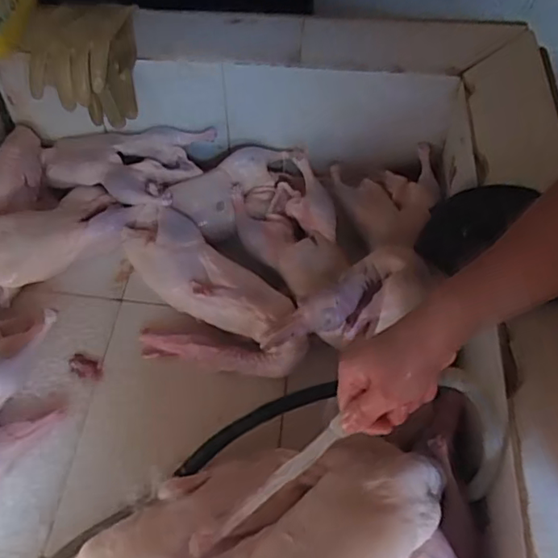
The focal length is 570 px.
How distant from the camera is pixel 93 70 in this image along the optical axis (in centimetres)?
74.2

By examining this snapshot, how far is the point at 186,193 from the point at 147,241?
10.0 centimetres

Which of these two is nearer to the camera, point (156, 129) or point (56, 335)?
point (56, 335)

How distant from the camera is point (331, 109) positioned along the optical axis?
83.5cm

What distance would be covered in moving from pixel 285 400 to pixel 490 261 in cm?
29.0

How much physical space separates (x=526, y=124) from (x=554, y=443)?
37.6 centimetres

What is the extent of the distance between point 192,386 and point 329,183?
15.08 inches

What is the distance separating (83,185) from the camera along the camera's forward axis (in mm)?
842

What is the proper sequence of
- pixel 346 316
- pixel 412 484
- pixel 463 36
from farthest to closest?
pixel 463 36 → pixel 346 316 → pixel 412 484

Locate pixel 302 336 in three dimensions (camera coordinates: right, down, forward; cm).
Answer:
(2.8, 6.8, 69.4)

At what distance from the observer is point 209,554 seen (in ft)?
1.69

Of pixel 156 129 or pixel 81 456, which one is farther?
pixel 156 129

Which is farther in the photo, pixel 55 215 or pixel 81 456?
pixel 55 215

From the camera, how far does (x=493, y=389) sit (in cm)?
53.7

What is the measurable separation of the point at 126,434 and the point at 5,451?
141mm

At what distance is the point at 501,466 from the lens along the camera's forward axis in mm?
513

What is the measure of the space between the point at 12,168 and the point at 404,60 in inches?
22.75

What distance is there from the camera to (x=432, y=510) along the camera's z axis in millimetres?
517

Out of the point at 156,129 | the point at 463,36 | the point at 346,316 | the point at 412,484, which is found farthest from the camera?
the point at 156,129

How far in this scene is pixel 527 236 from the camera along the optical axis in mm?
417

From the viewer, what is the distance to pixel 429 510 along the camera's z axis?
0.52m

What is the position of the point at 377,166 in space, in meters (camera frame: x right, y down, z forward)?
(0.161, -0.185, 0.939)

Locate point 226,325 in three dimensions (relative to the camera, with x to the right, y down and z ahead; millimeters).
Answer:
(-69, 59, 743)
